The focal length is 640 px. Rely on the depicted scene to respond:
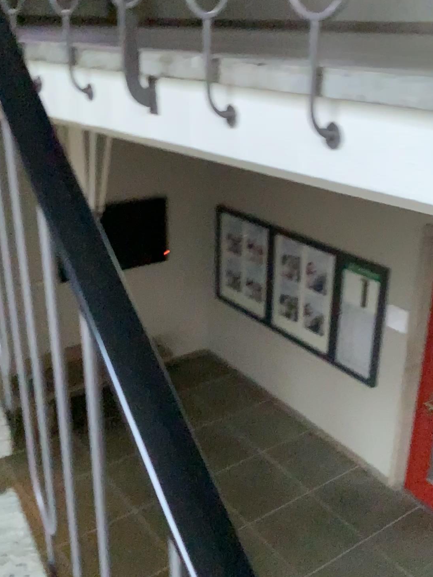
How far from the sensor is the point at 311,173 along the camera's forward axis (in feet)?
4.06

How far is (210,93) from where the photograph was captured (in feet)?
4.57

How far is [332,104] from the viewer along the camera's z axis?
3.70 ft

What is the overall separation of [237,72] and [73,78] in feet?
2.39

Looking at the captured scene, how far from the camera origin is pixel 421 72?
1015 millimetres

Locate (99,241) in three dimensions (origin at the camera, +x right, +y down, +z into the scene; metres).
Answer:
(-0.11, -0.05, 0.63)

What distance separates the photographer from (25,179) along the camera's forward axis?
0.85 metres

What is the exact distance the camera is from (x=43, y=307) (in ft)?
2.78

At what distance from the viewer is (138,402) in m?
0.52

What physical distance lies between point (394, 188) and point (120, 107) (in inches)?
34.9

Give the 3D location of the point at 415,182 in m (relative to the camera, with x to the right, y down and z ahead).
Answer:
(0.33, -0.18, 1.06)

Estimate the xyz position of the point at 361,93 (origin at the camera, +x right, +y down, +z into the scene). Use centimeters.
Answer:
(24, -32, 104)

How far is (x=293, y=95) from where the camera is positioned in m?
1.18

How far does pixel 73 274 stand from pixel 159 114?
3.44 feet

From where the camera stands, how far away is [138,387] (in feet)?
1.73
